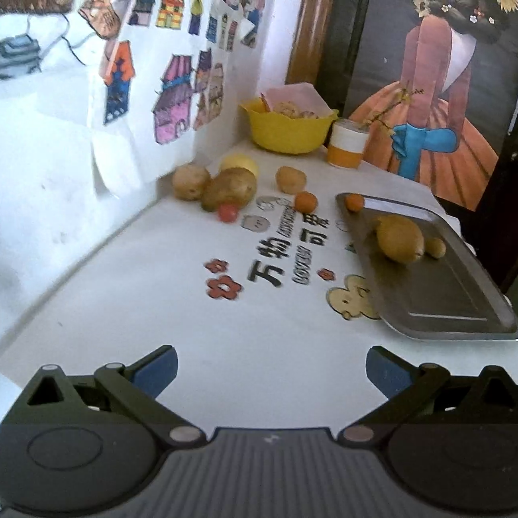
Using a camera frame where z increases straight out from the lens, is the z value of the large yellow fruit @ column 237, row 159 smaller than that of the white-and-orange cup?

yes

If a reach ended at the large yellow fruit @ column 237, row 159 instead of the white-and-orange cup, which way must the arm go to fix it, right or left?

right

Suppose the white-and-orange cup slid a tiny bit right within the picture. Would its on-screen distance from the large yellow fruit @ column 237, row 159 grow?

yes

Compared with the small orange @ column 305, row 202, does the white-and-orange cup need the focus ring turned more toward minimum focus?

no

